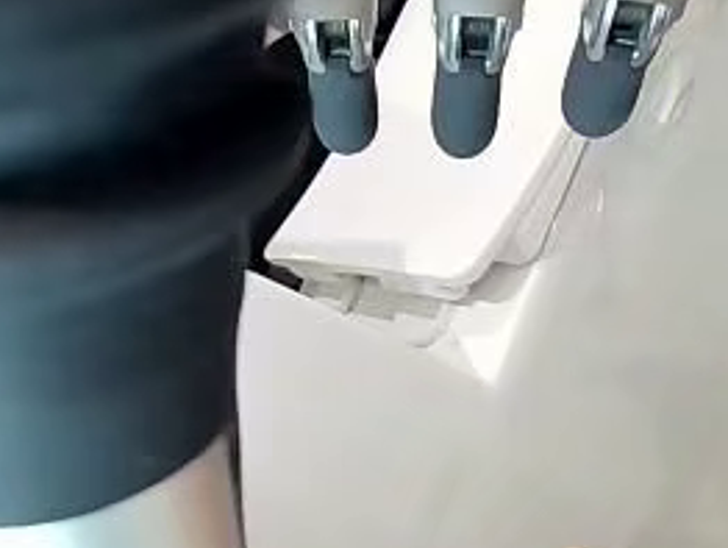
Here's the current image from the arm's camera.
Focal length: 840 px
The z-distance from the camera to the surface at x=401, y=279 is 55.4 cm.
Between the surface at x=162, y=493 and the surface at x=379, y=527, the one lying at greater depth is the surface at x=379, y=527.
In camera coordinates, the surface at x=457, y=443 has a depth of 46.8 cm.
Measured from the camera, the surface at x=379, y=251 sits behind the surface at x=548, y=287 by 10.5 cm.
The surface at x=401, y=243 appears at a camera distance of 57.6 cm.
